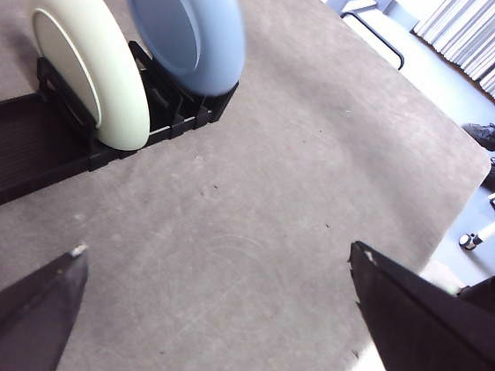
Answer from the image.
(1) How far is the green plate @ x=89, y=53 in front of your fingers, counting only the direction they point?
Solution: 0.232 metres
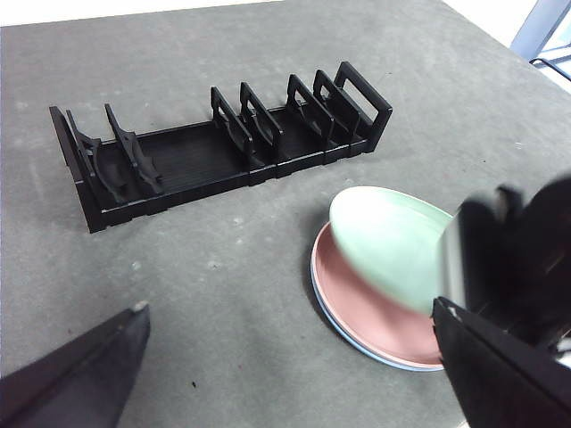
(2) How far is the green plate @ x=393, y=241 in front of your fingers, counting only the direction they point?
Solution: 0.302 metres
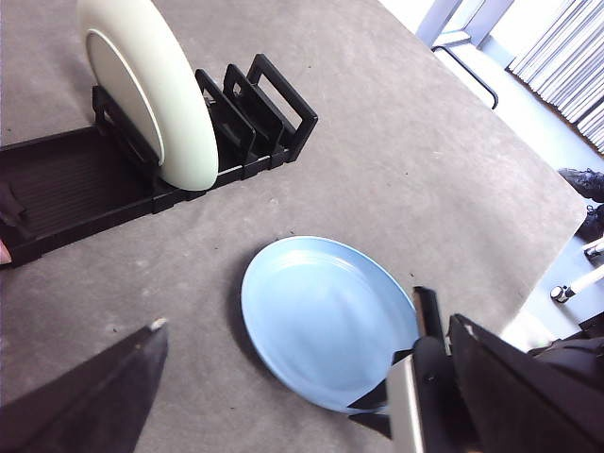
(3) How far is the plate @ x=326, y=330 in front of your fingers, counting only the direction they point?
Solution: 0.275 metres
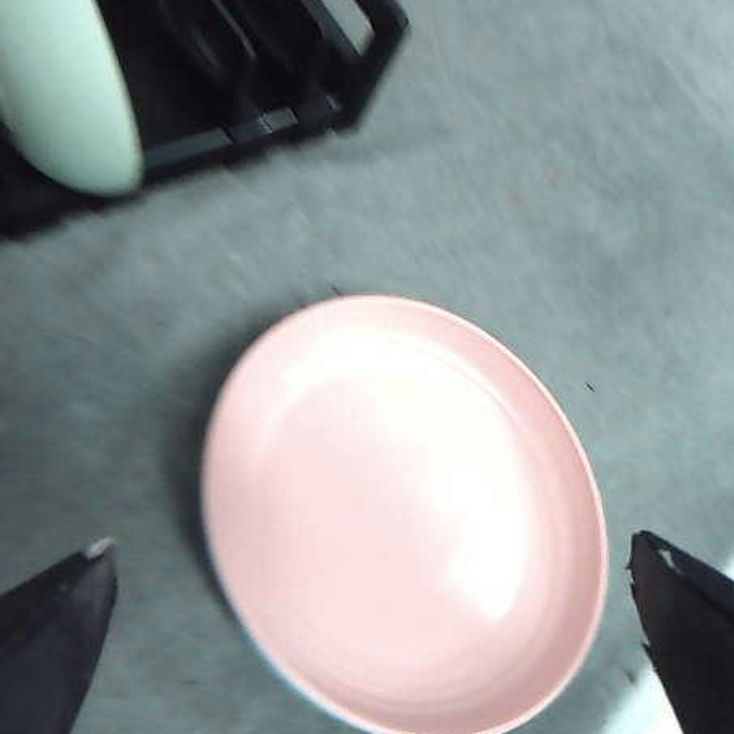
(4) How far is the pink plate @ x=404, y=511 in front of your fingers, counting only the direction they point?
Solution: 0.209 metres
